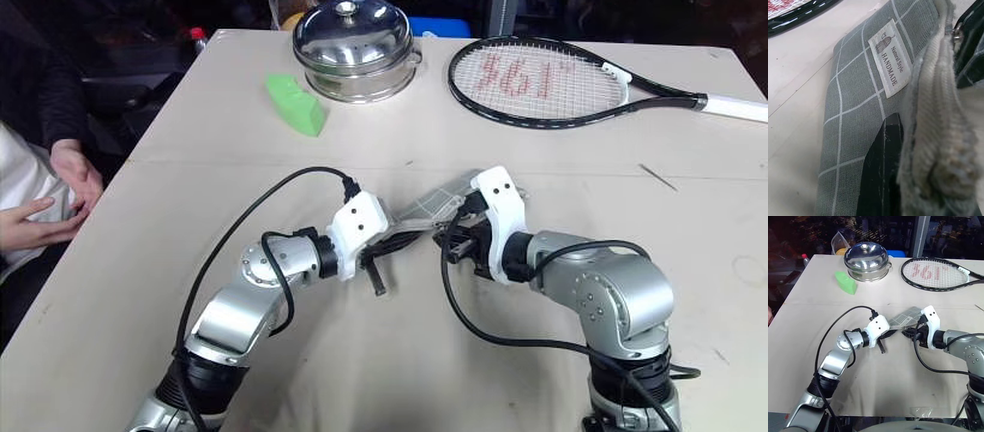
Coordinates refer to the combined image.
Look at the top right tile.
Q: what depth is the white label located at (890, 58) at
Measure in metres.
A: Close to 0.119 metres.
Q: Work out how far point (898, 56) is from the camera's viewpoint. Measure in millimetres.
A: Its depth is about 114 millimetres.
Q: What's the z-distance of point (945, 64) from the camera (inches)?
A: The camera is 2.5 inches from point (945, 64).
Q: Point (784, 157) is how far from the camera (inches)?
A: Roughly 5.8 inches from the viewpoint.
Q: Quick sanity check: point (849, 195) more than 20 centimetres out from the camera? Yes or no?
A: no
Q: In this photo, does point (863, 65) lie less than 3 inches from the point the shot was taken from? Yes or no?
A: no
